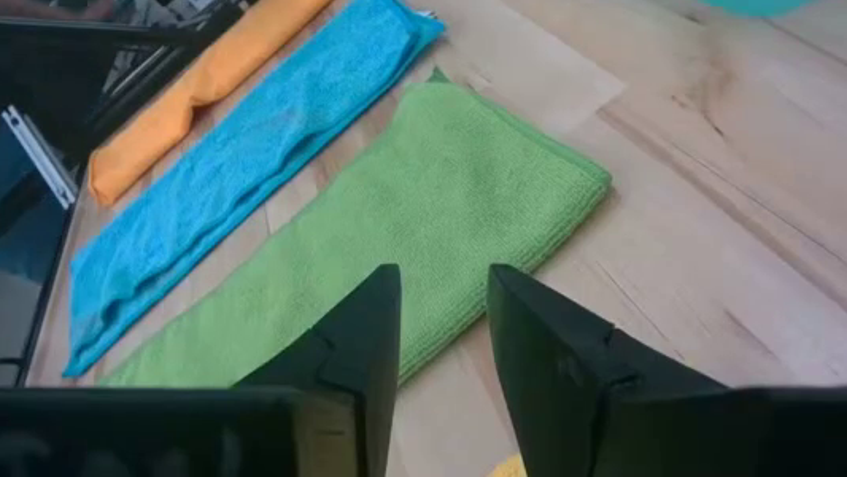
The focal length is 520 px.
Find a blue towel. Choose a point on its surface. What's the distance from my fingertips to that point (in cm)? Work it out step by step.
Where the fingertips would meet: pixel (445, 280), depth ~ 10.9 cm
Blue towel: pixel (331, 80), depth ~ 41.9 cm
Forward = object depth - fingertip depth = 41.9 - 10.9 = 31.0 cm
Right of the fingertips ~ -6.2 cm
Down from the fingertips ~ -10.9 cm
Total distance = sqrt(forward**2 + right**2 + down**2) = sqrt(31.0**2 + (-6.2)**2 + (-10.9)**2) = 33.4 cm
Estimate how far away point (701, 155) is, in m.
0.207
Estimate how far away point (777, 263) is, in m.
0.170
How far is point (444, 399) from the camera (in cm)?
20.9
